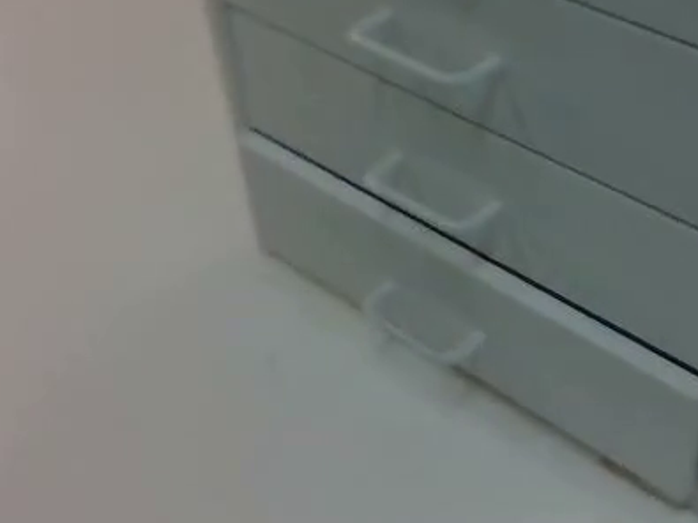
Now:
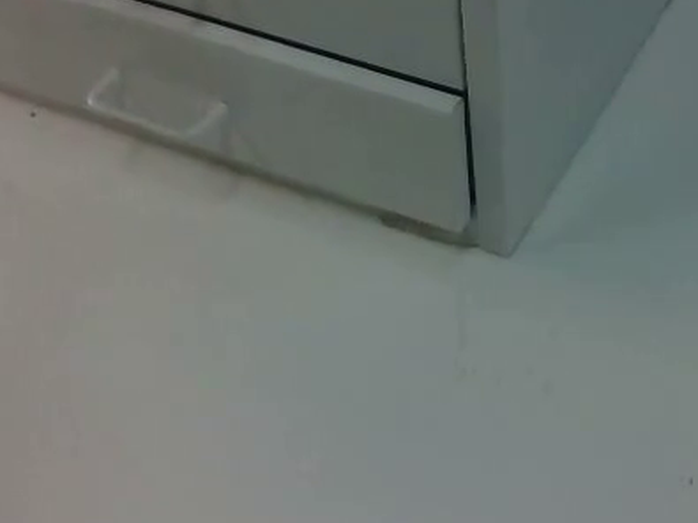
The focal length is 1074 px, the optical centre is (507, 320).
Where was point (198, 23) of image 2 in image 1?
[479, 262]
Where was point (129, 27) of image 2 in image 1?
[416, 250]
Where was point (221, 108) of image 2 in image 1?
[479, 337]
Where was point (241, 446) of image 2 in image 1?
out of view
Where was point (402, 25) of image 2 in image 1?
[671, 313]
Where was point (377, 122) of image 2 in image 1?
[625, 387]
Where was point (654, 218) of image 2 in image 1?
out of view
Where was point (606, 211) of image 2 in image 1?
out of view
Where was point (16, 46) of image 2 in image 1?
[310, 237]
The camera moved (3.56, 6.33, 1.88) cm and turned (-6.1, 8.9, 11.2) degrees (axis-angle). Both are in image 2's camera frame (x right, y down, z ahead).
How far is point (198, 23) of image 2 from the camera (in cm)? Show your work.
Same point in image 1: (479, 262)
Lens distortion: small
With the camera's turn undone = (479, 262) rotated by (6.1, -8.9, -11.2) degrees = (287, 168)
Shift in y = 168 − 23 = 145 px
Pixels from centre = 168 − 320 = -152 px
Depth = (focal length × move down − pixels from centre × move ahead) / shift = (1074 × 6.33 − (-152) × 1.88) / 145 = (6798.42 − (-285.76)) / 145 = 7084.18 / 145 = 48.9 cm
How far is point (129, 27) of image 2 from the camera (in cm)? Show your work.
Same point in image 1: (416, 250)
Lens distortion: small
With the camera's turn undone = (416, 250) rotated by (6.1, -8.9, -11.2) degrees = (219, 168)
Shift in y = 168 − 27 = 141 px
Pixels from centre = 168 − 320 = -152 px
Depth = (focal length × move down − pixels from centre × move ahead) / shift = (1074 × 6.33 − (-152) × 1.88) / 141 = (6798.42 − (-285.76)) / 141 = 7084.18 / 141 = 50.2 cm
